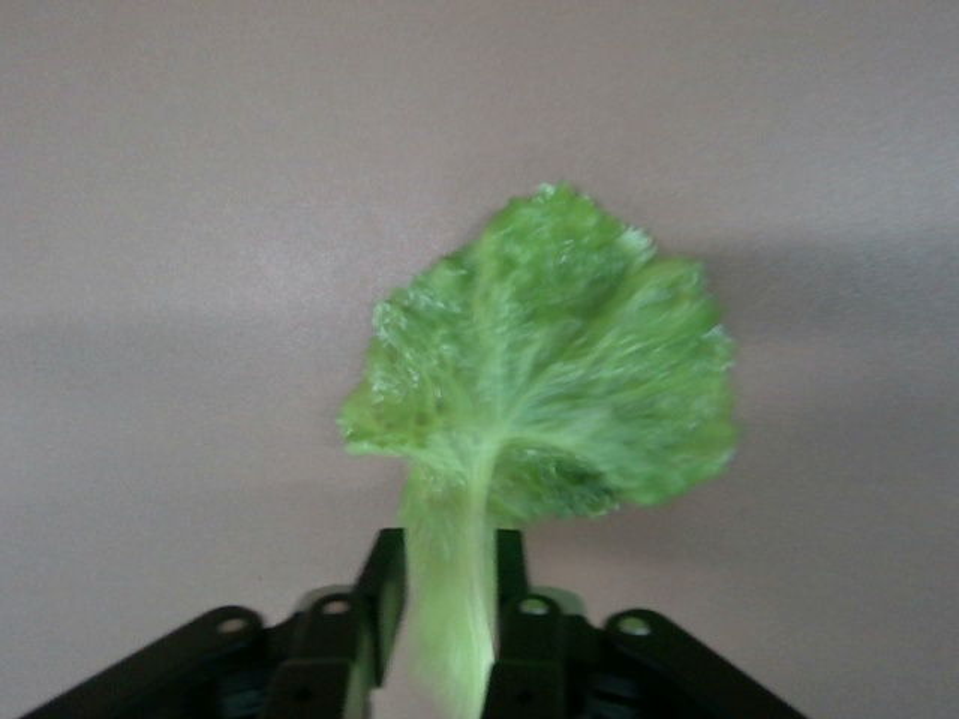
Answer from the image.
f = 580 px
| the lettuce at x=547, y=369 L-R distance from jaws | right: 3 cm |
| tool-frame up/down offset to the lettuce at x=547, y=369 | up: 6 cm |
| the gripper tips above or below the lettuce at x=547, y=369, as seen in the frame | below |
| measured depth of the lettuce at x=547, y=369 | 17 cm |
